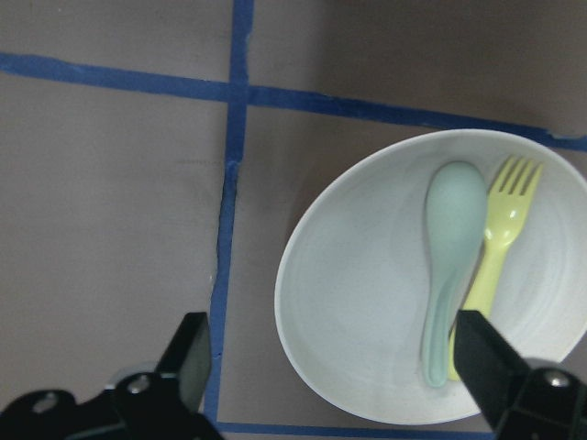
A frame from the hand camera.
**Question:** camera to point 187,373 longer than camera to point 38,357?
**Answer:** No

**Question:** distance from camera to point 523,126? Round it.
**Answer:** Around 10 inches

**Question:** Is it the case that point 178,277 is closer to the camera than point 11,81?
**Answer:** No

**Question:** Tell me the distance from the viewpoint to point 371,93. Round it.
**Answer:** Around 9 inches

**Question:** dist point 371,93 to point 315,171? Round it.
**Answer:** Around 2 inches

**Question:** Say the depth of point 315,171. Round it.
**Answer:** Around 10 inches

